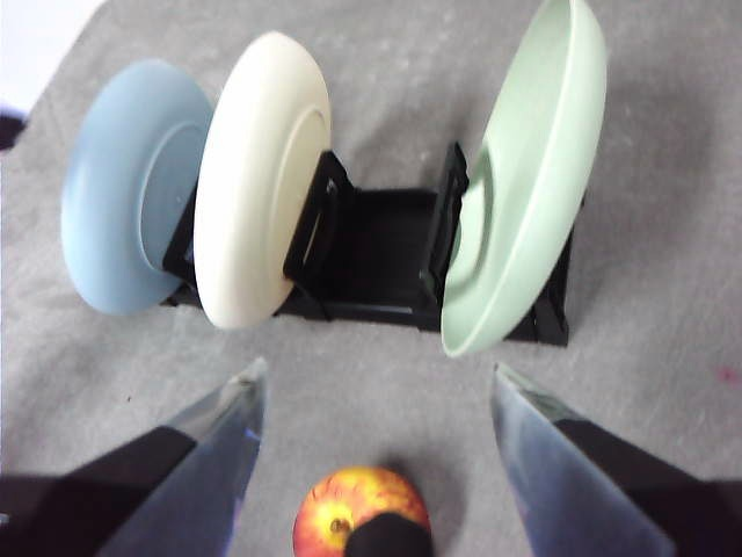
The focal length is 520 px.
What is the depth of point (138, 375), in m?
0.471
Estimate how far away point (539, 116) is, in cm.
31.3
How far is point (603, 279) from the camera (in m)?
0.341
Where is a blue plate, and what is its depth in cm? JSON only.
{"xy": [132, 173], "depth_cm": 35.9}
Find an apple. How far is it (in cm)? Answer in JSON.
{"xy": [349, 498], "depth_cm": 27.9}
